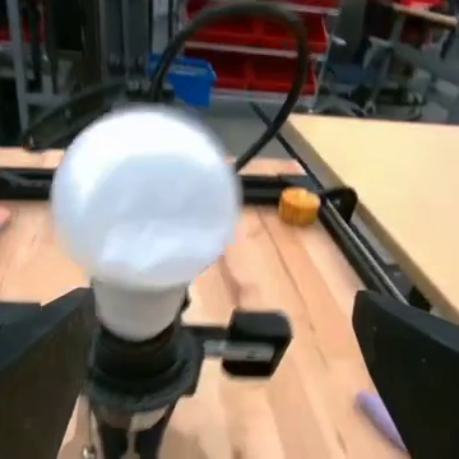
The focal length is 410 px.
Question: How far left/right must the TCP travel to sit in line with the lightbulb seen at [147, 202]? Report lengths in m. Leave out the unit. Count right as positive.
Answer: -0.022

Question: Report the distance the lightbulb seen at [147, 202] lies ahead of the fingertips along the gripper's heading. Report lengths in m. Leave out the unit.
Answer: 0.015

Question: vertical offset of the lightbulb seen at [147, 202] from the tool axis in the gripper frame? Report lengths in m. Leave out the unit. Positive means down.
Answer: -0.023

